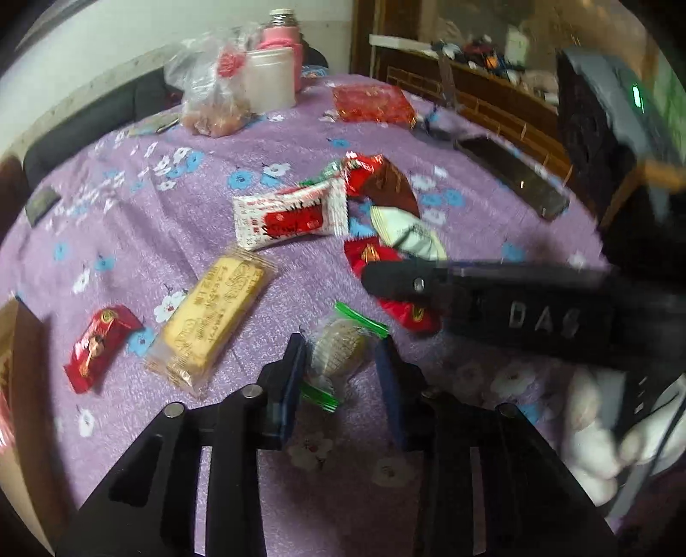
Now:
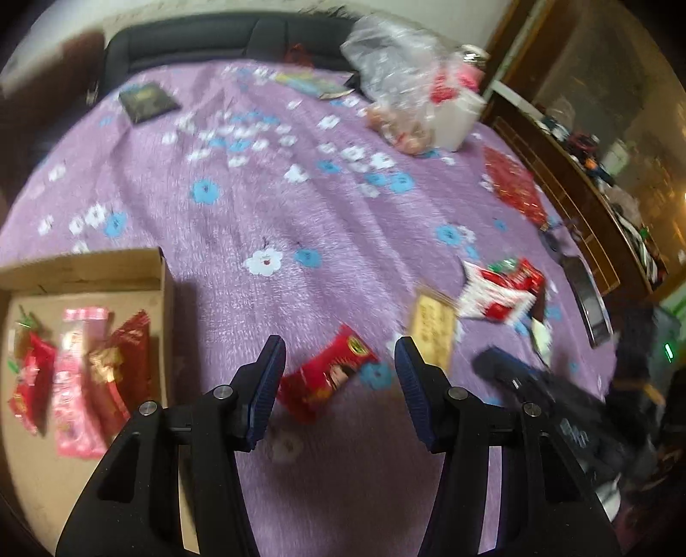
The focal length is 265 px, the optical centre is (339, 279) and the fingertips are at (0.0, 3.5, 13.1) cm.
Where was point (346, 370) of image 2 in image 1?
[99, 339]
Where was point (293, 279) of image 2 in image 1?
[93, 285]
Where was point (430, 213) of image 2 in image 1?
[220, 170]
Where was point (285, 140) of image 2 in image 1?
[117, 183]
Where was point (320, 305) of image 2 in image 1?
[105, 296]
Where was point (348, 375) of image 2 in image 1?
[100, 343]
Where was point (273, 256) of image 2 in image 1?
[86, 273]
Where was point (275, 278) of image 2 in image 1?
[85, 289]
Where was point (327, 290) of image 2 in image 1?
[115, 282]
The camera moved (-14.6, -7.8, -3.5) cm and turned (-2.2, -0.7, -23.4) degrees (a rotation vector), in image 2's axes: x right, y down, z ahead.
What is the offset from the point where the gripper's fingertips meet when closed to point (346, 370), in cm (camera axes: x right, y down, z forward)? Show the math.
Same point in image 1: (99, 339)
Lens distortion: too large to triangulate
Depth by eye ≈ 14.2 cm
Right of the camera ≈ 0.4 cm
Down from the camera ≈ 5.1 cm
Offset = (right, down, depth) − fingertips = (0.4, 5.1, 14.2) − (0.0, 3.5, 13.1) = (0.4, 1.6, 1.1) cm
Between the fingers? no
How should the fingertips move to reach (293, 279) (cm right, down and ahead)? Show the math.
Same point in image 1: (93, 285)
Lens distortion: too large to triangulate
Depth by eye ≈ 17.7 cm
Right of the camera = (x − centre x) × depth ÷ focal length = (293 − 339) × 17.7 ÷ 265 = -3.1 cm
Down from the camera = (y − centre y) × depth ÷ focal length = (279 − 279) × 17.7 ÷ 265 = 0.0 cm
Offset = (right, down, depth) − fingertips = (-3.1, 0.0, 17.7) − (0.0, 3.5, 13.1) = (-3.1, -3.5, 4.6) cm
Between the fingers? no
